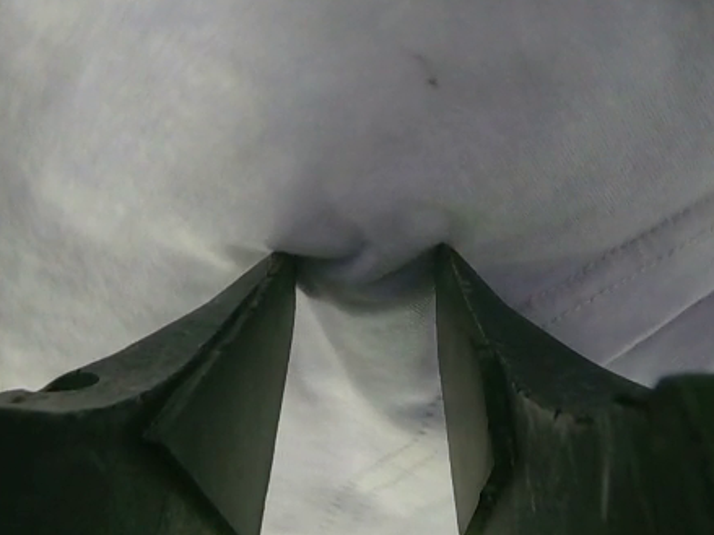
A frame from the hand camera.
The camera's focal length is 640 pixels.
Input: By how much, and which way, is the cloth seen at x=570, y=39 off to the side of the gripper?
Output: Right 4.1 cm.
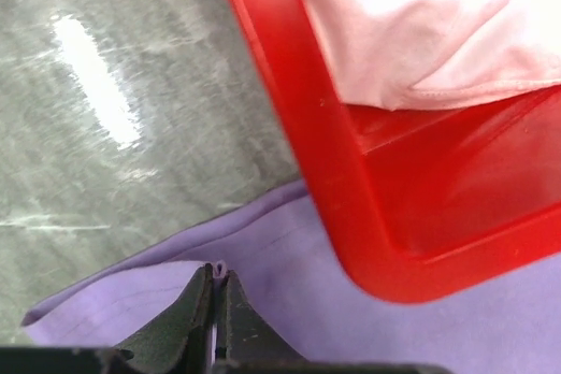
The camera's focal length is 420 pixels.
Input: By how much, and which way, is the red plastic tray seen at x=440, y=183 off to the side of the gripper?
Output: Right 7.6 cm.
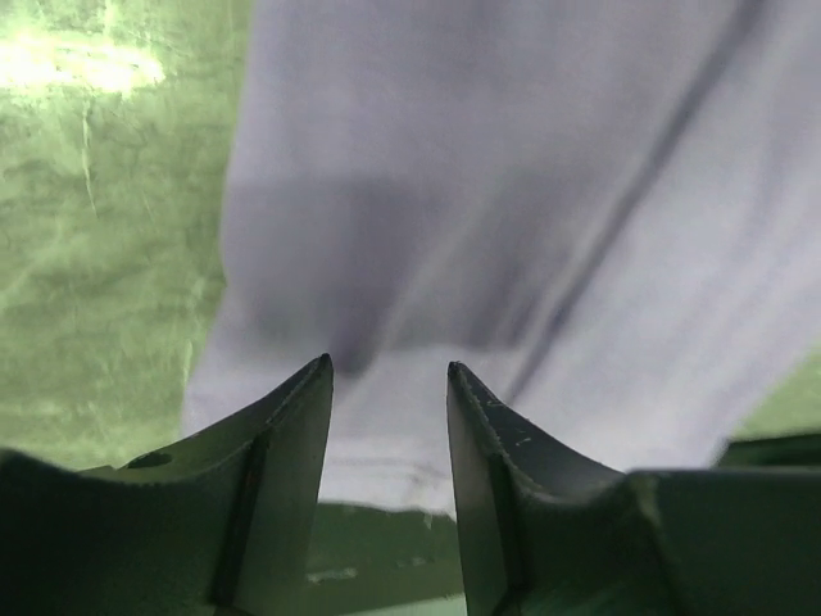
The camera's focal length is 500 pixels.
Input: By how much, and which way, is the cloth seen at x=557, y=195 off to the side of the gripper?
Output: Right 4.8 cm.
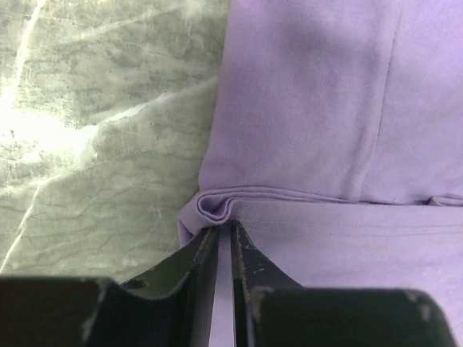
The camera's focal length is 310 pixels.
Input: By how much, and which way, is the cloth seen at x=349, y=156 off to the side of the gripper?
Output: Right 6.1 cm.
